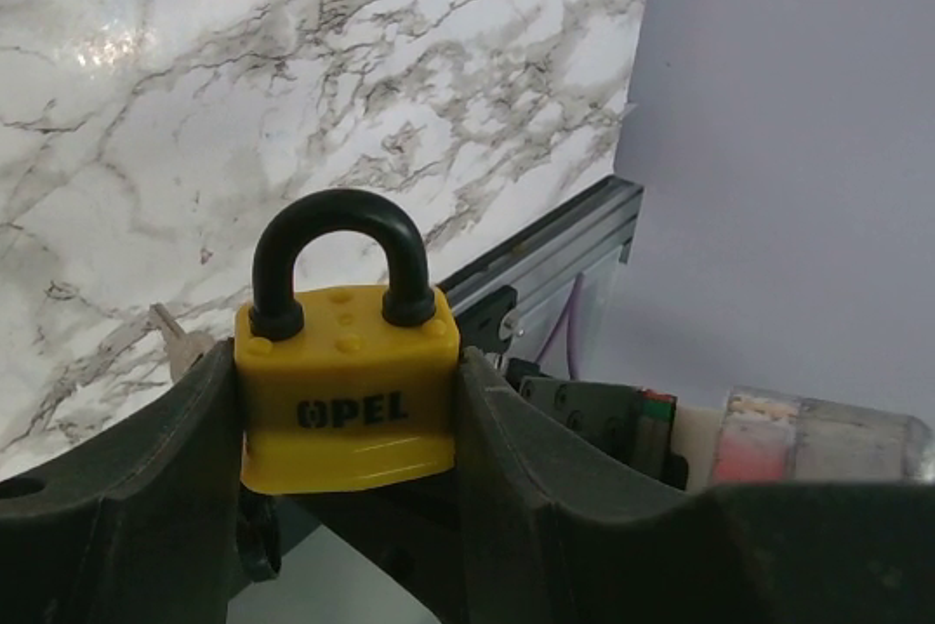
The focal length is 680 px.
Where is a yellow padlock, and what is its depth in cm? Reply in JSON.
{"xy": [346, 369], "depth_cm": 12.7}
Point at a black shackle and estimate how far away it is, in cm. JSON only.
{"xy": [338, 211], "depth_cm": 12.1}
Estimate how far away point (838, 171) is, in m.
0.54
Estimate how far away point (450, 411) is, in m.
0.14
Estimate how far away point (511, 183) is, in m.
0.51
